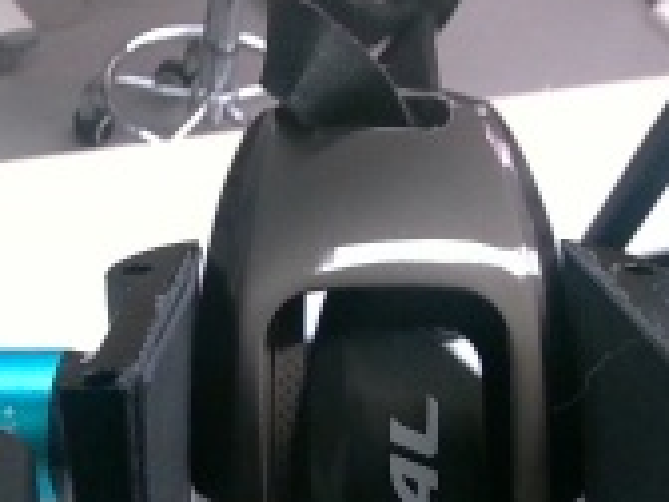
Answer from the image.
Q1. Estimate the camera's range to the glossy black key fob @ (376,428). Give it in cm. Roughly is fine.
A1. Depth: 9 centimeters.

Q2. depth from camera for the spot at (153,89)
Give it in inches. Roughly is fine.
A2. I'd say 51 inches.

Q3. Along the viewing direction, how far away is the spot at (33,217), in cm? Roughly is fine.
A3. The depth is 29 centimeters.

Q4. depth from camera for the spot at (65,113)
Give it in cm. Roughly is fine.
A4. Looks like 133 centimeters.

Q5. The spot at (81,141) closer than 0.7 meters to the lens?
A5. no

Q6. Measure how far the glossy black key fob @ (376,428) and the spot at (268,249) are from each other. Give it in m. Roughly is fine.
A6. Roughly 0.02 meters.

